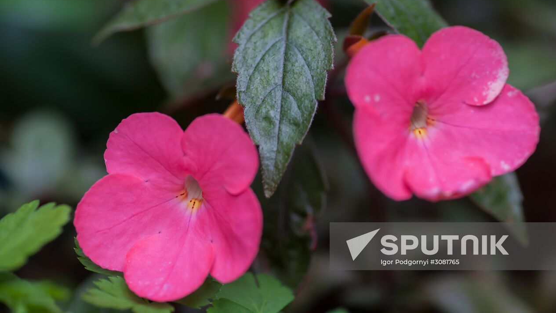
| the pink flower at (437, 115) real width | 41 mm |
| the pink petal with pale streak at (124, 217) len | 24 mm |
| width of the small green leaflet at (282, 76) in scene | 20 mm |
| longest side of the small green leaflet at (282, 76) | 42 mm |
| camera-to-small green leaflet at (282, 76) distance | 172 mm |
